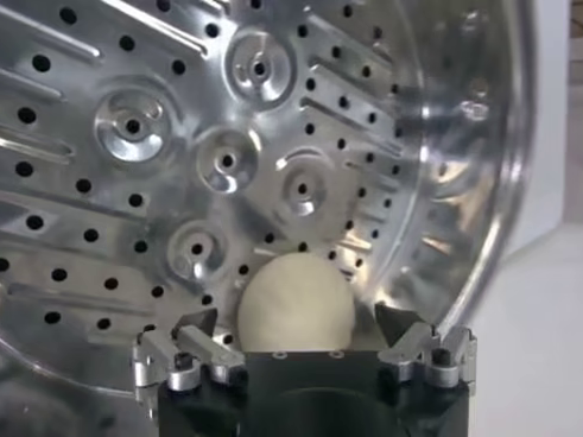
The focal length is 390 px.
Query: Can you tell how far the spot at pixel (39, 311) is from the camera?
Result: I'd estimate 18.5 centimeters.
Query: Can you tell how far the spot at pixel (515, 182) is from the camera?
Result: I'd estimate 22.0 centimeters.
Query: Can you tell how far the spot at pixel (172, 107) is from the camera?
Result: I'd estimate 19.4 centimeters.
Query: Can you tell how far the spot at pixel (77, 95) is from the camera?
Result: I'd estimate 17.3 centimeters.
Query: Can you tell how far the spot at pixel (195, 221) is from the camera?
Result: I'd estimate 21.2 centimeters.
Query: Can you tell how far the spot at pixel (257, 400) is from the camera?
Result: I'd estimate 13.5 centimeters.
